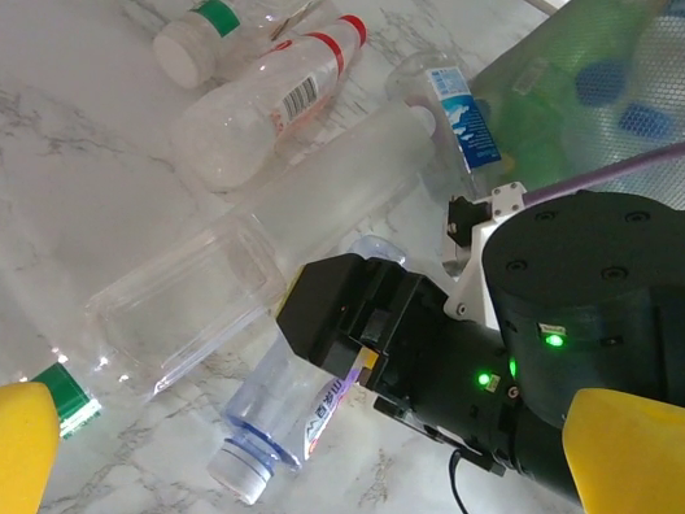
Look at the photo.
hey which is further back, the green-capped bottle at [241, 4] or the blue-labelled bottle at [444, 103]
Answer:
The blue-labelled bottle is deeper.
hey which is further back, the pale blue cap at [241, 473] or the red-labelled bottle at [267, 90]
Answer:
The red-labelled bottle is deeper.
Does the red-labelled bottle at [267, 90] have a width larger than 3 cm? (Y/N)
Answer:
Y
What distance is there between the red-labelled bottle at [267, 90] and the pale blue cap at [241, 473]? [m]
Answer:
Just about 0.222 m.
